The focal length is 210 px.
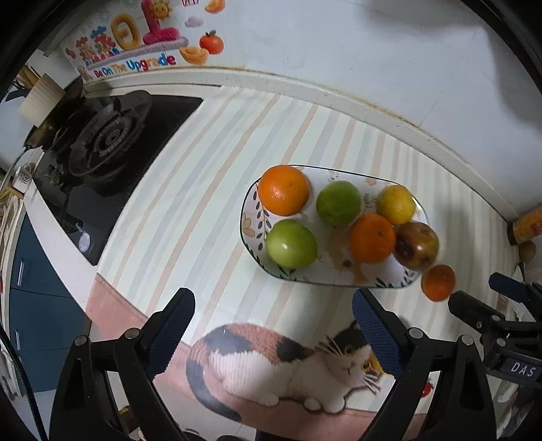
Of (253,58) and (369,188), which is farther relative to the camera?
(253,58)

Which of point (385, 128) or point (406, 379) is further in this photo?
point (385, 128)

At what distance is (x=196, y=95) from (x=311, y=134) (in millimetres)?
281

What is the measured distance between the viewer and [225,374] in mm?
226

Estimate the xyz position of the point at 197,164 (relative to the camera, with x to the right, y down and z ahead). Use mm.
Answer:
(-125, -111, 319)

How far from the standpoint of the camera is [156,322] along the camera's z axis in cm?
7.6

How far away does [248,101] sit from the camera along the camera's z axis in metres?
0.36

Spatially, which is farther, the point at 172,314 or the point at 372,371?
the point at 372,371

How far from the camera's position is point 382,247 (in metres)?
0.22

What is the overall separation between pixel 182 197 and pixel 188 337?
20.8 centimetres

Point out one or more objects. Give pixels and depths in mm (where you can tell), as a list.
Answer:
- patterned oval plate (249, 224): 263 mm
- gas stove (98, 142)

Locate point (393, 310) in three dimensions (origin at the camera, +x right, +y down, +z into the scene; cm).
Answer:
(17.3, 11.4, 24.7)

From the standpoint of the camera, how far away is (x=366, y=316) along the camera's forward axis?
9.5cm

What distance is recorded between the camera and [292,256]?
0.733 feet

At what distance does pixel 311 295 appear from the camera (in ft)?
0.85

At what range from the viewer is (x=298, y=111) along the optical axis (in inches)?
13.90

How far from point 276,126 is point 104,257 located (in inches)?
15.22

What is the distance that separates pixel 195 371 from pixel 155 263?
6.59 inches
